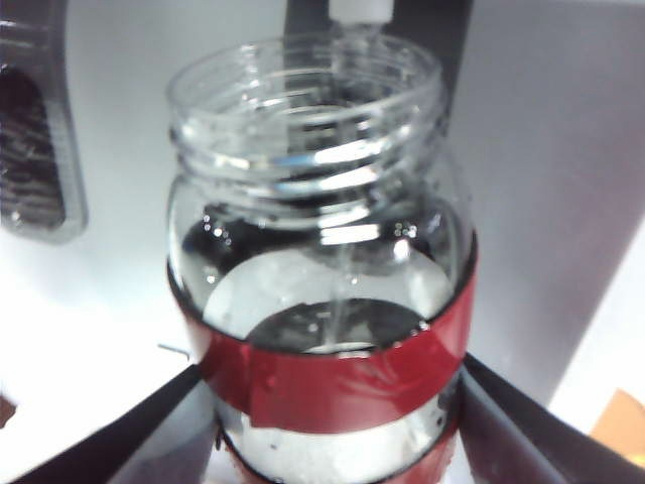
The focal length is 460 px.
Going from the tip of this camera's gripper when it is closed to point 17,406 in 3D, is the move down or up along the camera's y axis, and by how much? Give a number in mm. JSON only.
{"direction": "down", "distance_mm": 50}

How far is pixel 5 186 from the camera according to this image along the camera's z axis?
0.458ft

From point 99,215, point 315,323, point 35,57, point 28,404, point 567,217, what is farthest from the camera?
point 28,404

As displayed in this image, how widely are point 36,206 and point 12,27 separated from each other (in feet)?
0.169

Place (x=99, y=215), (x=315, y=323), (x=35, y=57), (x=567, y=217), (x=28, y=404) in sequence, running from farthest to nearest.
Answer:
1. (x=28, y=404)
2. (x=99, y=215)
3. (x=35, y=57)
4. (x=567, y=217)
5. (x=315, y=323)

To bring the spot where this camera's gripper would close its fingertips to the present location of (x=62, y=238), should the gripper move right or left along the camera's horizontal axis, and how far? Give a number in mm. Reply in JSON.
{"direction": "left", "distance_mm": 79}

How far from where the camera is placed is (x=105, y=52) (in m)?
0.122

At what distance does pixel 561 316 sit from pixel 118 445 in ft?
0.332

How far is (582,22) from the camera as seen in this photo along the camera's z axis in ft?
0.274

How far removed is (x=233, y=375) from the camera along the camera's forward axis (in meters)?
0.078

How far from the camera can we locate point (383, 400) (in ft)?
0.264

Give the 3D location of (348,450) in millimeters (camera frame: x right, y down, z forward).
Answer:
(4, 38, 83)

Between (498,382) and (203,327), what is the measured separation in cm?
5.5

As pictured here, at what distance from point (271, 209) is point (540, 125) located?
2.37 inches

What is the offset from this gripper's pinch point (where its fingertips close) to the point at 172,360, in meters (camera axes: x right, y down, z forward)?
(-0.075, 0.027, 0.151)

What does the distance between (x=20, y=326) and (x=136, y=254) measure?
0.097 meters

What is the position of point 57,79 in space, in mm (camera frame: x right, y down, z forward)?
(-76, -45, 129)

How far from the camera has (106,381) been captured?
0.257 metres

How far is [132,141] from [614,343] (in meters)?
0.146

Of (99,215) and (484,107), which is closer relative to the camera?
(484,107)

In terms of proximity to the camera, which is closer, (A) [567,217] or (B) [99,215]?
(A) [567,217]

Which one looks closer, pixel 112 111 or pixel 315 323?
pixel 315 323

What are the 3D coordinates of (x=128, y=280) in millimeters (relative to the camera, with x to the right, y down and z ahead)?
(-88, 17, 202)

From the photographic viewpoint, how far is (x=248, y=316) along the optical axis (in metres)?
0.077

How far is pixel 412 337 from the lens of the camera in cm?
7.6

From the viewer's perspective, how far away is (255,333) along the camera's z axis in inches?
2.97

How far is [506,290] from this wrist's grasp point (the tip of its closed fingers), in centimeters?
6.7
